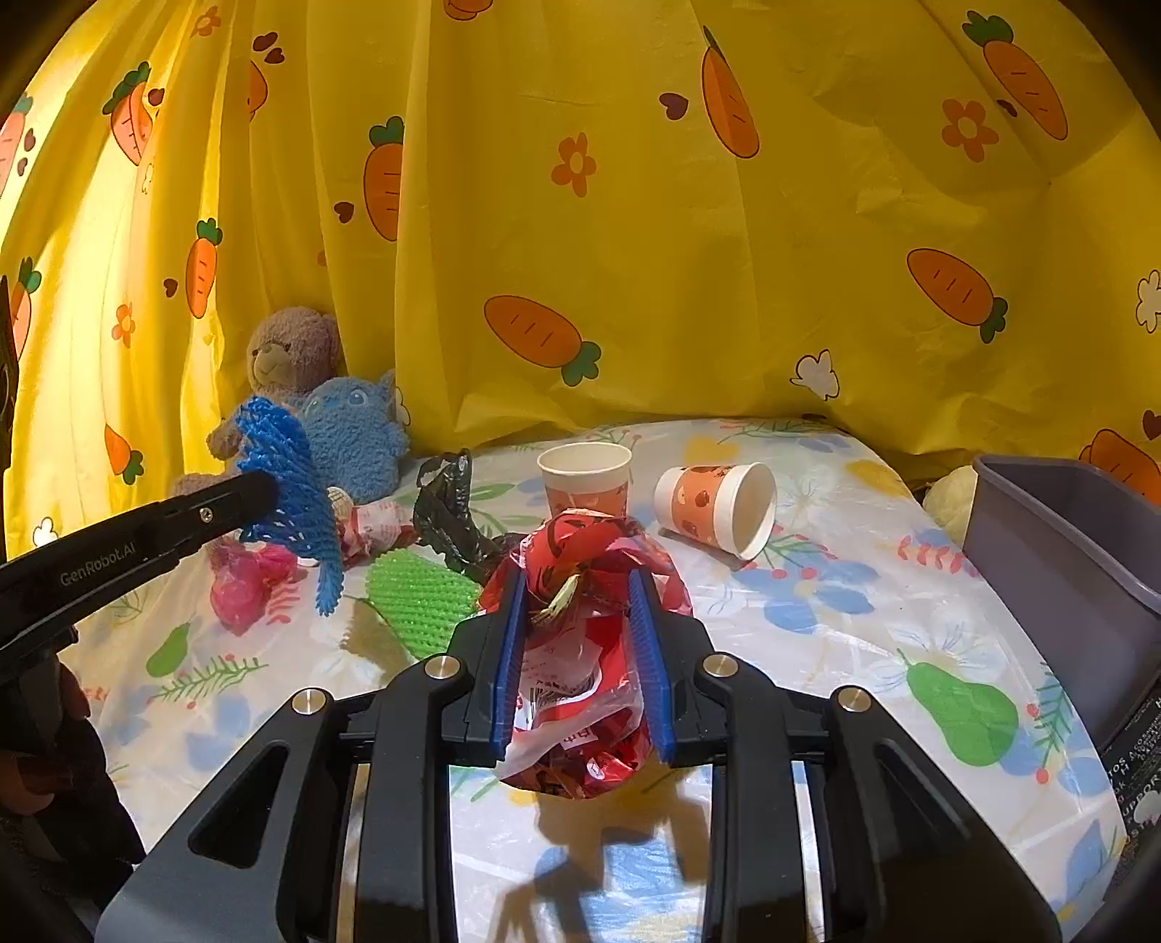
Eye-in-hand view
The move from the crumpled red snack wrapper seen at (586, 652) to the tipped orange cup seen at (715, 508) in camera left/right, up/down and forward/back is 9.3 cm to the right, 2.5 cm up and 18.4 cm forward.
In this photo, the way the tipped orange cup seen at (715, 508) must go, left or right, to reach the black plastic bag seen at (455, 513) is left.
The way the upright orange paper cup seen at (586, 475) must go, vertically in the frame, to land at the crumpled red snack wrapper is down.
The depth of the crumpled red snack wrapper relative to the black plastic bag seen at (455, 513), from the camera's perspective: closer.
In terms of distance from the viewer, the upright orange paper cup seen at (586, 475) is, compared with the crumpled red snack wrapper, farther.
